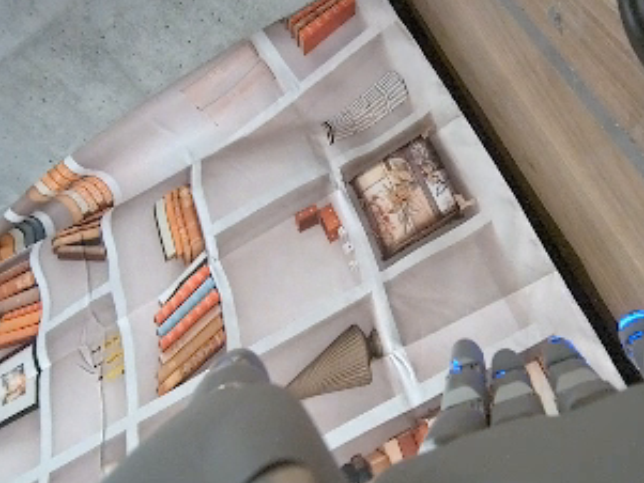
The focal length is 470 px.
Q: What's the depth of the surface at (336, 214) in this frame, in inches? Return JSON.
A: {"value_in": 25.3}
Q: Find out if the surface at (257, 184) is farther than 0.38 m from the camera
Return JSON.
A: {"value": true}
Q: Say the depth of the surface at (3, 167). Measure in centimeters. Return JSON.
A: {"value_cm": 105.7}
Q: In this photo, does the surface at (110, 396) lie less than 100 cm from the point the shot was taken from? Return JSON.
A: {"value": true}
